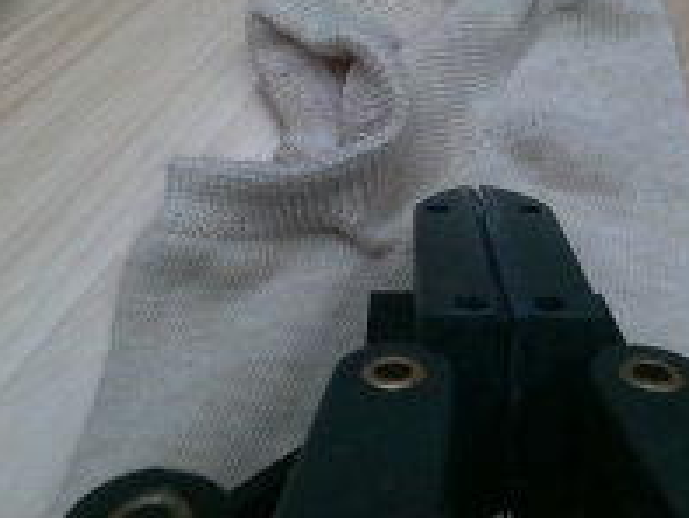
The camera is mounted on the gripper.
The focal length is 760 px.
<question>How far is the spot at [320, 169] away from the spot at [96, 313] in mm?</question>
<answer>44 millimeters</answer>
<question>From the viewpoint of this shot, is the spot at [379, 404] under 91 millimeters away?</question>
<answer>yes</answer>
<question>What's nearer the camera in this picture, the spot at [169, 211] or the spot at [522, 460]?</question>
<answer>the spot at [522, 460]</answer>
